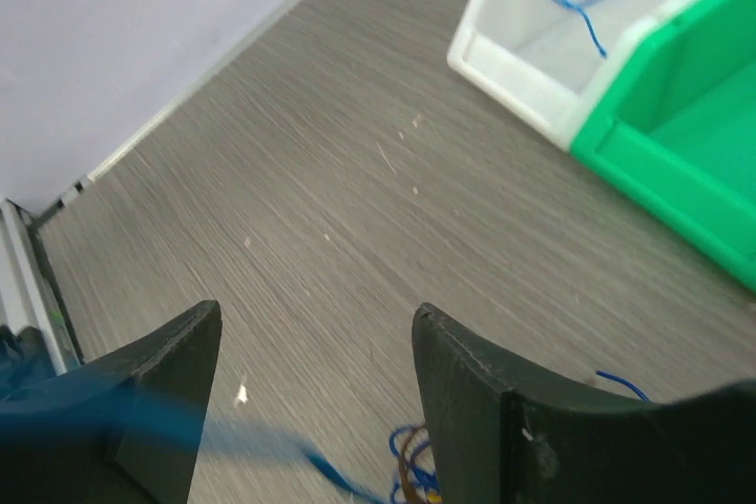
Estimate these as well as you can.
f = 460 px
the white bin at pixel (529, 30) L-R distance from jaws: Right by 16 centimeters.
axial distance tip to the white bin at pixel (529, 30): 27 centimeters.
